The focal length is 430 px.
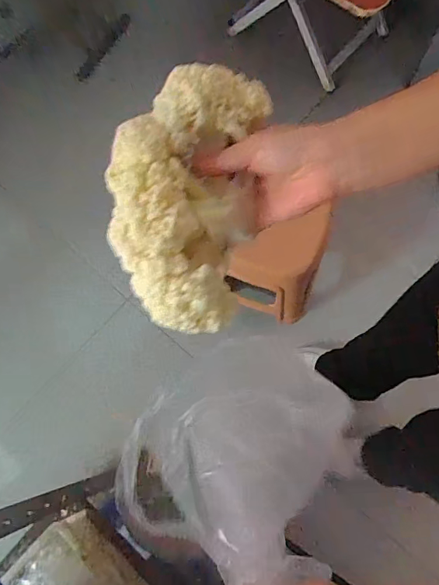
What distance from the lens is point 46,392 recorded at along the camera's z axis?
1286mm

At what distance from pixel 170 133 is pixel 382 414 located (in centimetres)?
26.8

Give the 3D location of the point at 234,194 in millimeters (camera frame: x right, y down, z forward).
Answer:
(12, -78, 342)

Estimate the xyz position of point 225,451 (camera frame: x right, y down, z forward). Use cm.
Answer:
(0.4, 11.6, 31.7)

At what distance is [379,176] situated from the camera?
0.990 ft

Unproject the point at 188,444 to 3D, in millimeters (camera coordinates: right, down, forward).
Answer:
(-23, 113, 323)

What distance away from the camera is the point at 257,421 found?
0.33m

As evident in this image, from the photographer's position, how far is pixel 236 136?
33.0 centimetres

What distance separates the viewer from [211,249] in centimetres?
36.0

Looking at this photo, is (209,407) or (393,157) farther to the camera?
(209,407)

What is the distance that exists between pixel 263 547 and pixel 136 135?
300 millimetres

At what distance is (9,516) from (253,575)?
0.48 m

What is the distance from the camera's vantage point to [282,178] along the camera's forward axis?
12.36 inches

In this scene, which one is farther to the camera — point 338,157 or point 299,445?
point 299,445

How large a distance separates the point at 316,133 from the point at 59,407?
1228 millimetres

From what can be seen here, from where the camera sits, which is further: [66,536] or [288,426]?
[66,536]

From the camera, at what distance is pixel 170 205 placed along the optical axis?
302 millimetres

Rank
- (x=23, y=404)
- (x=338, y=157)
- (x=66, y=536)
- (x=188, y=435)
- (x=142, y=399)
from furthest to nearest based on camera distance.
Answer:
(x=142, y=399)
(x=23, y=404)
(x=66, y=536)
(x=188, y=435)
(x=338, y=157)

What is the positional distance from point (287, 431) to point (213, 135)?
231 mm

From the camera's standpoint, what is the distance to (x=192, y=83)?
0.31 m

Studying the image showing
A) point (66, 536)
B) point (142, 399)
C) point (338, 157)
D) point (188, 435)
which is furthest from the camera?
point (142, 399)

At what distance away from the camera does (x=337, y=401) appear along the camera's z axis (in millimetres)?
345

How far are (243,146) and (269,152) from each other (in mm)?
22
